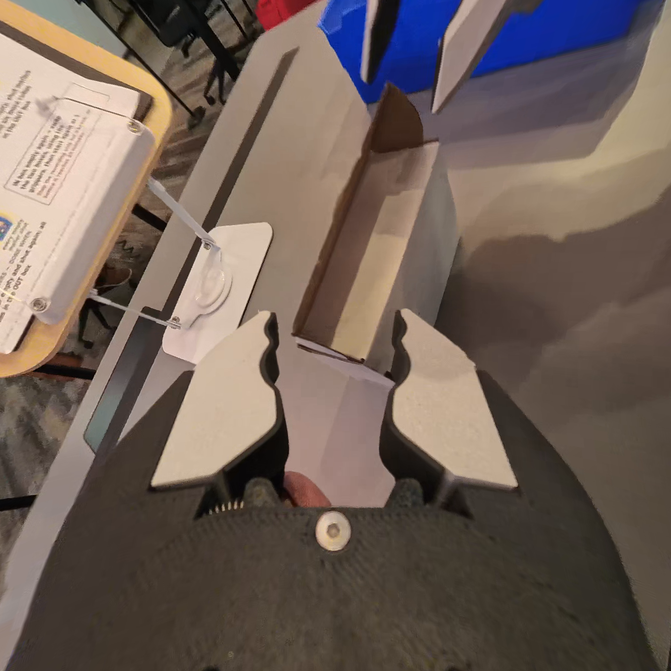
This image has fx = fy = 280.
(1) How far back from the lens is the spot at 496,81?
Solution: About 29.6 cm from the camera.
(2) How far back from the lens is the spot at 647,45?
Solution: About 23.3 cm from the camera.
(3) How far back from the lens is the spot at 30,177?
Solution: About 26.5 cm from the camera.
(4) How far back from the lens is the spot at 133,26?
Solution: About 458.7 cm from the camera.
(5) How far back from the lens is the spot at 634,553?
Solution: About 15.6 cm from the camera.
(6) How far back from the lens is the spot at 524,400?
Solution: About 20.1 cm from the camera.
